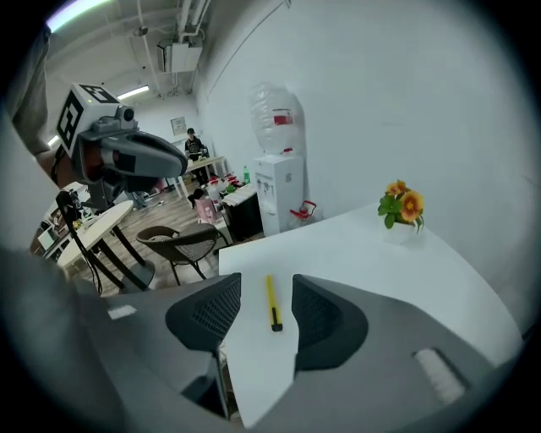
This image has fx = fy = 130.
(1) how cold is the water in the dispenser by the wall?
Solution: can't tell from a photo
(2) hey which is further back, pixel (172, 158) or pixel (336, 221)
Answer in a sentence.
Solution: For pixel (172, 158) versus pixel (336, 221), the deeper object is pixel (336, 221).
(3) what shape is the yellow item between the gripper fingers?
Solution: It's long, thin and straight, like a narrow bar.
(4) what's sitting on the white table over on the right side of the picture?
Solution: orange flowers in a white pot
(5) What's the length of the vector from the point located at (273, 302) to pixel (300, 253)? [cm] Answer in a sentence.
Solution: The segment joining the point located at (273, 302) and pixel (300, 253) has a length of 12.2 cm.
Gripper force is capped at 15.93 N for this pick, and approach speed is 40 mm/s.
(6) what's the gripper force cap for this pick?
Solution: The gripper force cap is 15.93 N.
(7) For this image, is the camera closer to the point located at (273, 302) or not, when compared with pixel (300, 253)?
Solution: Yes
